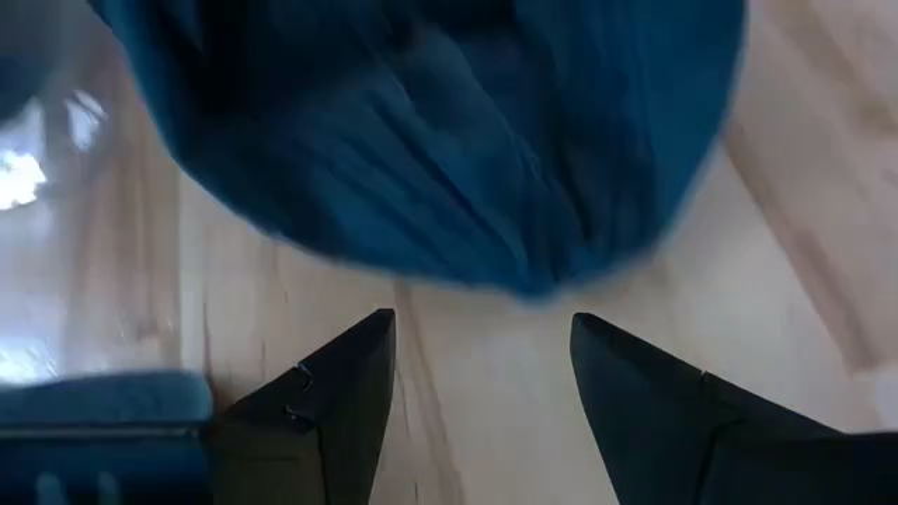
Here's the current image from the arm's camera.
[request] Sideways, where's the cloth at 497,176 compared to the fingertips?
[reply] 0.4 cm to the right
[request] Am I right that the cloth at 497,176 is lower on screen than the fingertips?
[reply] no
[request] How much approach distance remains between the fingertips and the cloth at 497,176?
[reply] 4.6 cm
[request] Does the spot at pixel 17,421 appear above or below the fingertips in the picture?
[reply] below
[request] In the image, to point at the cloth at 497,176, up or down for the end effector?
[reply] up
